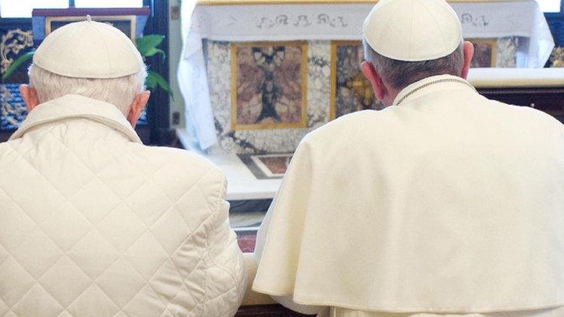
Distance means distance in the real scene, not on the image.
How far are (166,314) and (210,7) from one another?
5.94m

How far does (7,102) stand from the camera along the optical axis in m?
8.85

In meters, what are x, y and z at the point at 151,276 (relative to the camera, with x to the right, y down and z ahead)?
(-0.24, 0.22, 2.00)

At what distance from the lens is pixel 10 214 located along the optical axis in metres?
1.96

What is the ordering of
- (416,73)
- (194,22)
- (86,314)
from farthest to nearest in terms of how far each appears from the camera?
1. (194,22)
2. (416,73)
3. (86,314)

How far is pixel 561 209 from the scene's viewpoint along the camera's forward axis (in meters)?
2.21

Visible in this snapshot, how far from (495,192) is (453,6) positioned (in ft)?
20.0

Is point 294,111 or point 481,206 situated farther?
point 294,111

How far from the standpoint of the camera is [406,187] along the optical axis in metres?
2.15

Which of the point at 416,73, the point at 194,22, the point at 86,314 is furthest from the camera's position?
the point at 194,22

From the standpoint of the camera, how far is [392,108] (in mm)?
2242

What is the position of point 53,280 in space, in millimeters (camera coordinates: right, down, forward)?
(-415, 222, 1946)

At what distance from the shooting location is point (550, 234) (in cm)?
220

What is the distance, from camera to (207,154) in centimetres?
803

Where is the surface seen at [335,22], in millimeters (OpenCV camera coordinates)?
(397, -1010, 8020)

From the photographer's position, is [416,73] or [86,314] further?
[416,73]

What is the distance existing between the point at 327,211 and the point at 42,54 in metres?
0.67

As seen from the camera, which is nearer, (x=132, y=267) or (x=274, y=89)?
(x=132, y=267)

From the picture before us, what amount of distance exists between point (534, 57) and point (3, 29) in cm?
420

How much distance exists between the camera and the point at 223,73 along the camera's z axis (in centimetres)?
792

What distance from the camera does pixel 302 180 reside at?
2.22 m

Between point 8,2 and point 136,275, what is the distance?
281 inches

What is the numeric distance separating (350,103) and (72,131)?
6.27m
